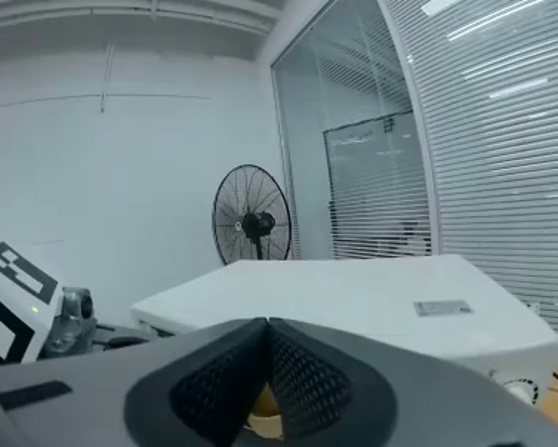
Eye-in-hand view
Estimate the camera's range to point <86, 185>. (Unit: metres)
1.265 metres.
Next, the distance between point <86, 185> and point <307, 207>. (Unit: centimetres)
159.6 centimetres.
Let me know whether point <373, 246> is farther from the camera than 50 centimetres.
Yes.
